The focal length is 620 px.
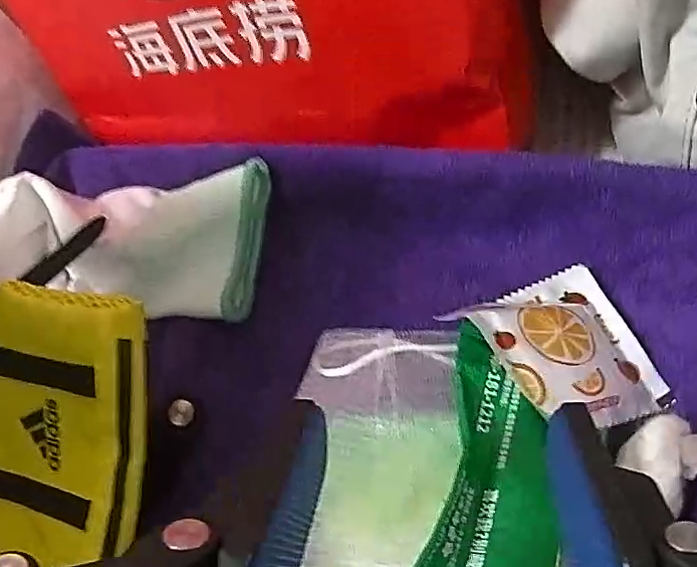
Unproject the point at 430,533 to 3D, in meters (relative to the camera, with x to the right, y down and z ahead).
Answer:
(0.020, 0.066, 0.153)

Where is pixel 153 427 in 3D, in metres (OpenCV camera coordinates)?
(-0.077, 0.056, 0.230)

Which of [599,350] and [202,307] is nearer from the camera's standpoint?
[599,350]

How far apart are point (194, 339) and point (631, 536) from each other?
20.6 cm

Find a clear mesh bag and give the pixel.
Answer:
[366,482]

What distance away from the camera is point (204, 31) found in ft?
0.732

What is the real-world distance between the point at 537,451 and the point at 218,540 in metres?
0.108

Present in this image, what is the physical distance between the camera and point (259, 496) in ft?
0.281

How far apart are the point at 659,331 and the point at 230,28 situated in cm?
18.7

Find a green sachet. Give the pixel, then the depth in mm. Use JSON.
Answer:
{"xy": [476, 542], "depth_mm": 145}

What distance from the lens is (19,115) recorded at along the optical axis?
1.013ft

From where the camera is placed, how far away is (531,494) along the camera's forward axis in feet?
0.496

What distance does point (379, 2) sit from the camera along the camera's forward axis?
7.55 inches

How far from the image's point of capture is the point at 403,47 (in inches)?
8.05

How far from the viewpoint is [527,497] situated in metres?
0.151

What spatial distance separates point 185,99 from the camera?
26.0 centimetres

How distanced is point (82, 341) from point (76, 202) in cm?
10.8

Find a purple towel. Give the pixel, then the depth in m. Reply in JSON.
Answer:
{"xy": [627, 230], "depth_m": 0.198}

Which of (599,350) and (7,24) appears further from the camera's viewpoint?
(7,24)

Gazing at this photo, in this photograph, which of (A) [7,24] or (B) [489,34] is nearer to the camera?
(B) [489,34]
